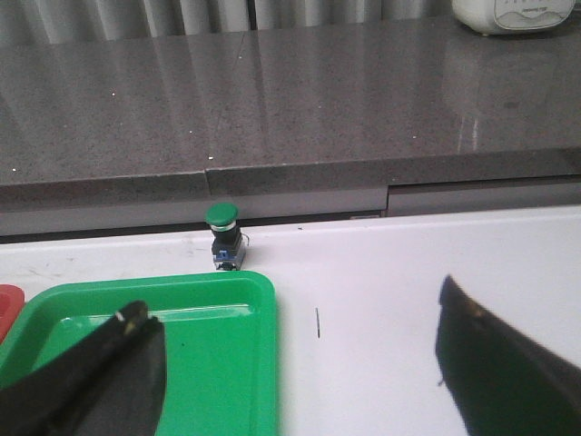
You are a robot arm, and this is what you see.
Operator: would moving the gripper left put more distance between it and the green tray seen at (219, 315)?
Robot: No.
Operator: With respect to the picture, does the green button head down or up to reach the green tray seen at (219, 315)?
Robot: Down.
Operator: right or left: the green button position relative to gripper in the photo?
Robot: Left.
